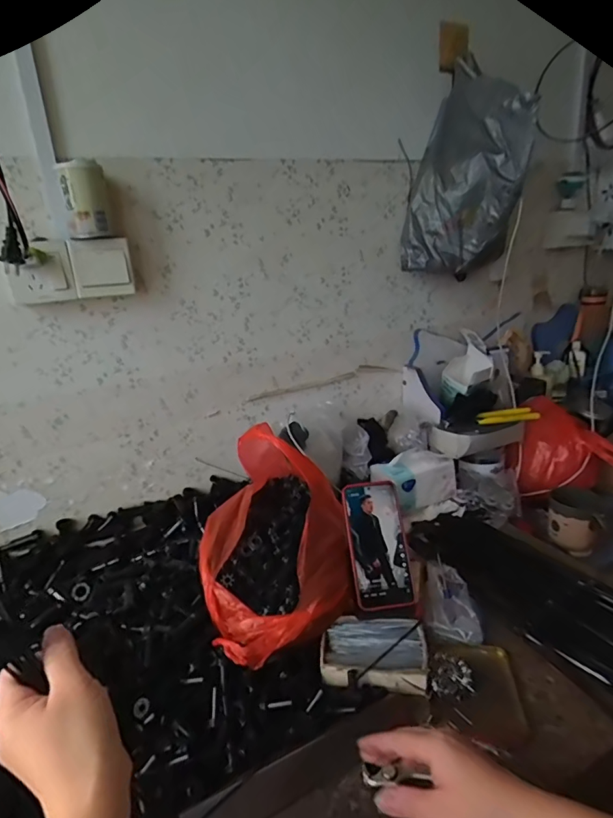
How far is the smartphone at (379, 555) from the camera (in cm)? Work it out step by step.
Opposite edges: (370, 482), (388, 610)
Actual span across the line of sight ≈ 17.7 cm
Span in pixels = sqrt((388 - 370)^2 + (610 - 482)^2) = 129 px
Focal length ≈ 450 px
Depth = focal length * actual span / span in pixels = 450 * 17.7 / 129 = 61.7 cm
